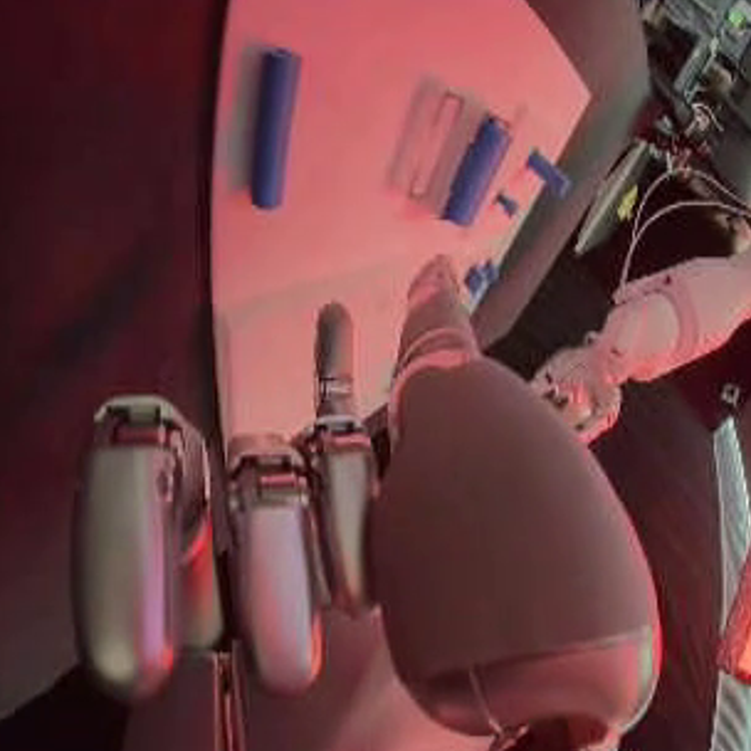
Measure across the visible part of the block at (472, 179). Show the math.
True size ≈ 6.4 cm
Endpoints: (453, 223), (500, 119)
Size in the image = √((500 - 453)² + (223 - 119)²) = 114 px
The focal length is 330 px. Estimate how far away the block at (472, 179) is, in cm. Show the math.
Distance = focal length × true size / size in the image = 330 × 6.4 / 114 = 18.5 cm
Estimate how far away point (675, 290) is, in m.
0.35
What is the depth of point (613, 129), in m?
0.42
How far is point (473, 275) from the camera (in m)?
0.35
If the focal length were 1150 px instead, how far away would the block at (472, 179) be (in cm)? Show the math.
Distance = focal length × true size / size in the image = 1150 × 6.4 / 114 = 64.6 cm
